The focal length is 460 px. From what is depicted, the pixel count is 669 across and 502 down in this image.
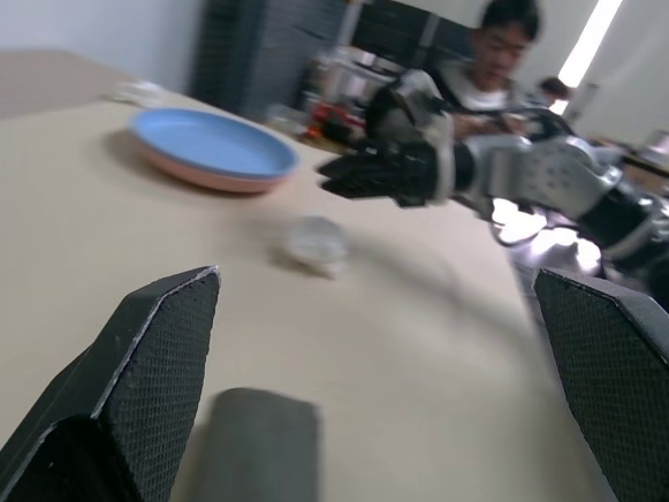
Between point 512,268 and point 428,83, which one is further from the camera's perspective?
point 512,268

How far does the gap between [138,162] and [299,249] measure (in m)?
0.213

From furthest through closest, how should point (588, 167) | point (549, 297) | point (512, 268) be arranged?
point (512, 268)
point (588, 167)
point (549, 297)

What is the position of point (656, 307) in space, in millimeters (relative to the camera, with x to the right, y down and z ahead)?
(53, 9, 74)

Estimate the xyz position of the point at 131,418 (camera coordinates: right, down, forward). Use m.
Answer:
(-0.028, 0.023, 0.062)

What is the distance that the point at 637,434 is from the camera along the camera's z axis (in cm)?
6.8

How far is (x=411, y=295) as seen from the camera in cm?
42.8

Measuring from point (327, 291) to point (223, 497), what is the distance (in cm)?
21.6

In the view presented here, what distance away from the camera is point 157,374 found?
7.0cm

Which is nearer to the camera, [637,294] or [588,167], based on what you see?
[637,294]

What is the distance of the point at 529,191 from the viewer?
0.402 metres

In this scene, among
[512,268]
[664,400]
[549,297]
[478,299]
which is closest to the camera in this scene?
[664,400]

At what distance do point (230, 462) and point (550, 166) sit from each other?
1.119 ft

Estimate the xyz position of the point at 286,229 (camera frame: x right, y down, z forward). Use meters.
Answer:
(-0.048, -0.021, 0.457)

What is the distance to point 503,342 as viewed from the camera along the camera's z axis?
1.341 ft

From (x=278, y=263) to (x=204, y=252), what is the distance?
0.207 ft

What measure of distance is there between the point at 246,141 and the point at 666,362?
593 mm

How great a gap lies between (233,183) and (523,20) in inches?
45.13

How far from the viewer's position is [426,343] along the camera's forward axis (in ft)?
1.205

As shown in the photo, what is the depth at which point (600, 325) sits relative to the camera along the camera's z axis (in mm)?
78

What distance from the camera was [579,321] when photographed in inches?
3.33

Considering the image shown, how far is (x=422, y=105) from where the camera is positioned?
1.319 ft

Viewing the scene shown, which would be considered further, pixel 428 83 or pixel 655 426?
pixel 428 83
